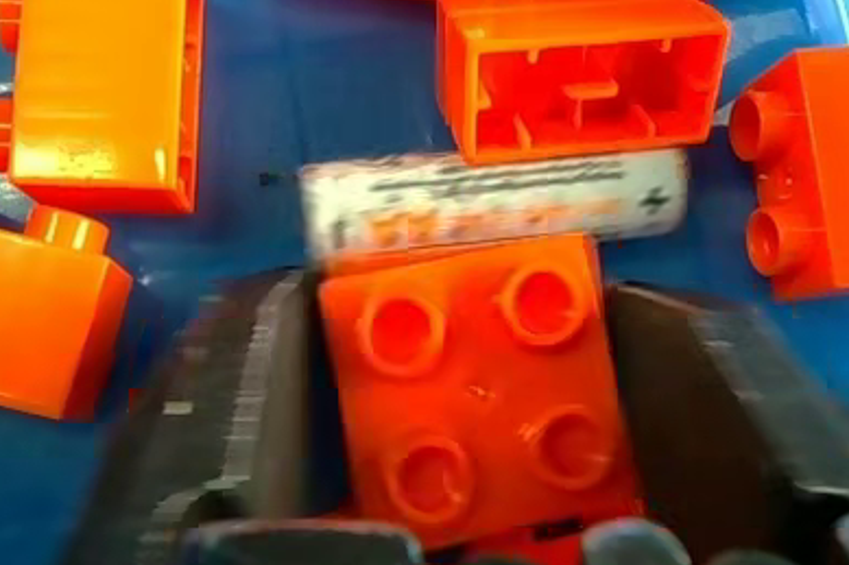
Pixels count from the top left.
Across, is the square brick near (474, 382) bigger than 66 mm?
No.

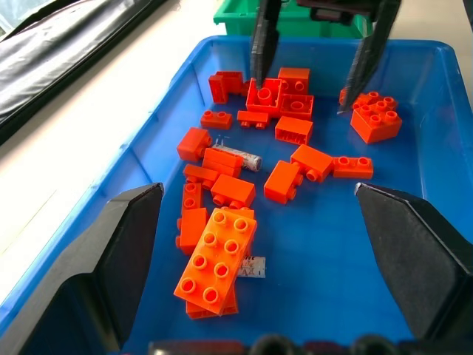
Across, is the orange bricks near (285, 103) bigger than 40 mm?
No.

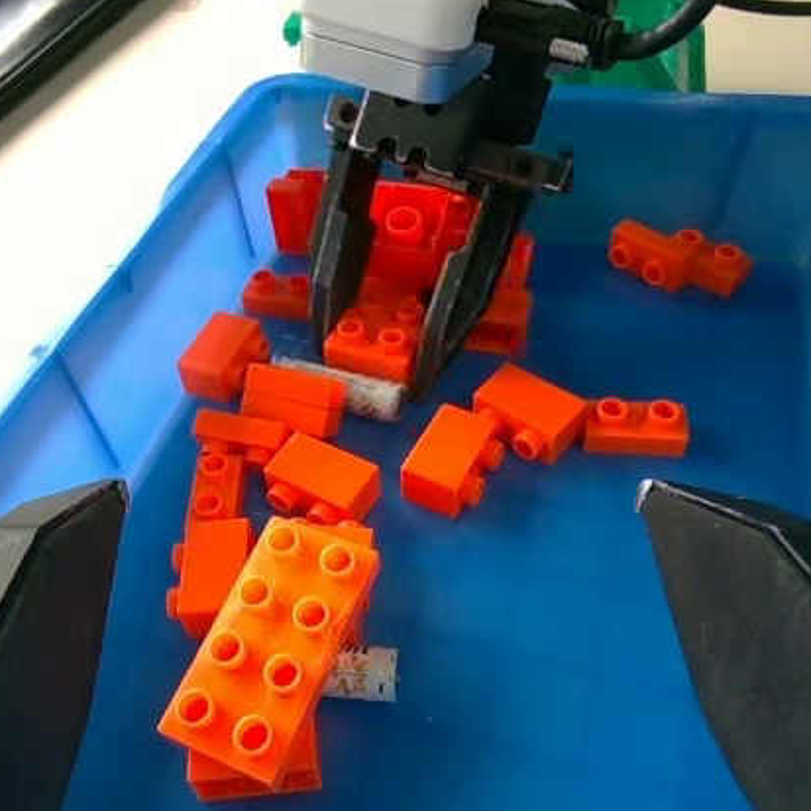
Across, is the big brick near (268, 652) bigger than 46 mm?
No.

